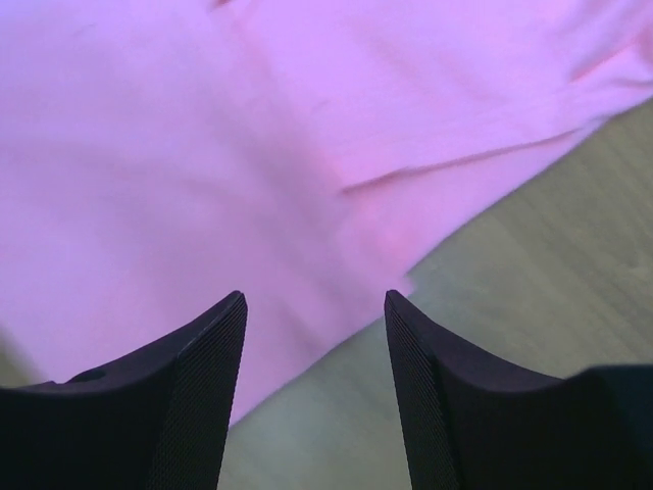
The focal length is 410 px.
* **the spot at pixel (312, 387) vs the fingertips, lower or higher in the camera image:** Lower.
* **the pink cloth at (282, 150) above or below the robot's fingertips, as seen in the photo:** Above.
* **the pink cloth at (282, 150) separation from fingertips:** 10.5 centimetres.
